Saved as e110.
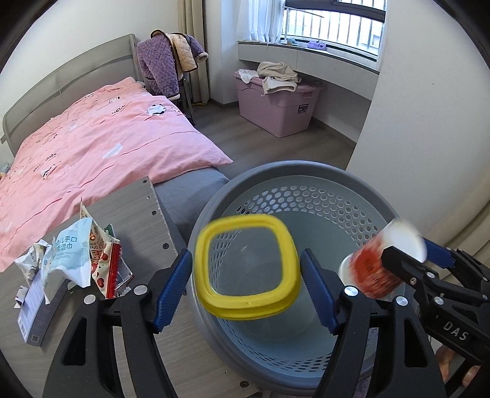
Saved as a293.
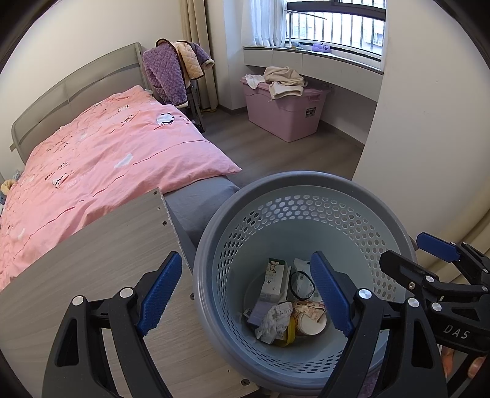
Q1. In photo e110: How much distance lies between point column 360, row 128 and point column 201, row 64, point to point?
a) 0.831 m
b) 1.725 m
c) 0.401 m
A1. b) 1.725 m

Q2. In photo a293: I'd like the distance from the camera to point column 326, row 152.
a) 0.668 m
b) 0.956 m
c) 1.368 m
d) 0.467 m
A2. c) 1.368 m

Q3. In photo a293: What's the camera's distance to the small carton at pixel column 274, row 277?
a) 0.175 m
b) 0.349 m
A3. b) 0.349 m

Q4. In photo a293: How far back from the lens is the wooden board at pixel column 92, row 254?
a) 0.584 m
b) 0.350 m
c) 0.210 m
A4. c) 0.210 m

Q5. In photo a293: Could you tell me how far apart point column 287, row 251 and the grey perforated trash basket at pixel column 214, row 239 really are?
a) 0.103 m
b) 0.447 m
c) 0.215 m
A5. c) 0.215 m

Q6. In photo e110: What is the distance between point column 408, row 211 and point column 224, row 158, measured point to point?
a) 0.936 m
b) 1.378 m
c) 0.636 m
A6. a) 0.936 m

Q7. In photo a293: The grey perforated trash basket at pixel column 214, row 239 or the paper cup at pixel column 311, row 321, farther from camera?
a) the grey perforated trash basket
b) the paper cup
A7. b) the paper cup

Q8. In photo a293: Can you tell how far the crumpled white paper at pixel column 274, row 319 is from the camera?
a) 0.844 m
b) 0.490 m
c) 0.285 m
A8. c) 0.285 m

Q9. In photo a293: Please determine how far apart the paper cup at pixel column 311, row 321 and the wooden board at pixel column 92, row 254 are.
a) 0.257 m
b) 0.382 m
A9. b) 0.382 m

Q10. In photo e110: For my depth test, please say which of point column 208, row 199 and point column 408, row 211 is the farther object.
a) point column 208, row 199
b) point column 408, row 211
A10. b) point column 408, row 211

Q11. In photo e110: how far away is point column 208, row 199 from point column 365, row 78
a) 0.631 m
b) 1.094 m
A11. b) 1.094 m

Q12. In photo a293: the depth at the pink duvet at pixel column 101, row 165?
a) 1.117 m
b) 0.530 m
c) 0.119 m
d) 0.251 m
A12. b) 0.530 m

